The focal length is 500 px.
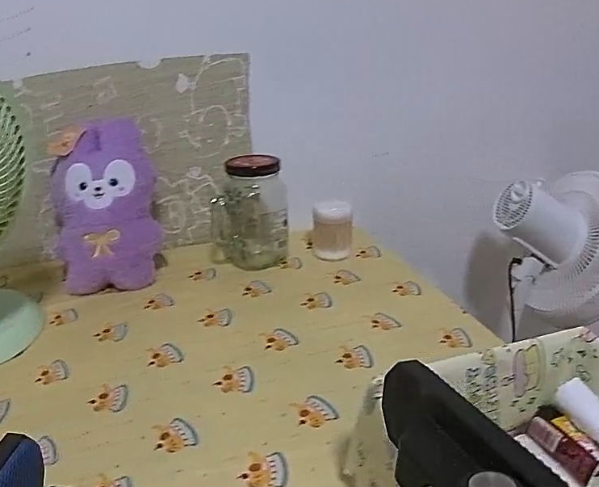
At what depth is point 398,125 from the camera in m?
0.789

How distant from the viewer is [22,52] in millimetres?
548

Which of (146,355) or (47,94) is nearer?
(146,355)

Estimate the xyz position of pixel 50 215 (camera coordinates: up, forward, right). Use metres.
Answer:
(0.046, 0.638, -0.347)

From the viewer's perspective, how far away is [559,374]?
33.7cm

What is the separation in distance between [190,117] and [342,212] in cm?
24.9

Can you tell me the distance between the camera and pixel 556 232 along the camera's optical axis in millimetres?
744

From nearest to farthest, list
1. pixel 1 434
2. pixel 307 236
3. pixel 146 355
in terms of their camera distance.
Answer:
1. pixel 1 434
2. pixel 146 355
3. pixel 307 236

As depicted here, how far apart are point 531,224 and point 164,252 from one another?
569 mm

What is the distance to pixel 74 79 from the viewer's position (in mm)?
590

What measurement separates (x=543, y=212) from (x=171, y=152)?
0.576 m

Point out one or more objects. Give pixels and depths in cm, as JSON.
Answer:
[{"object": "worktop", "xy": [240, 346], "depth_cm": 49.0}]

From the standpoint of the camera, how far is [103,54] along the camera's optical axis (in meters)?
0.594

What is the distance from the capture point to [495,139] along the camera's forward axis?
2.857ft

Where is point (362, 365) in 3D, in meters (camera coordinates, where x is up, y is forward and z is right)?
(-0.114, 0.461, 0.061)

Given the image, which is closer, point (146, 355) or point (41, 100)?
point (146, 355)

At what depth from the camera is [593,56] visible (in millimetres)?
893

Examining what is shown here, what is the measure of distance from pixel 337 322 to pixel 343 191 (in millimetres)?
314
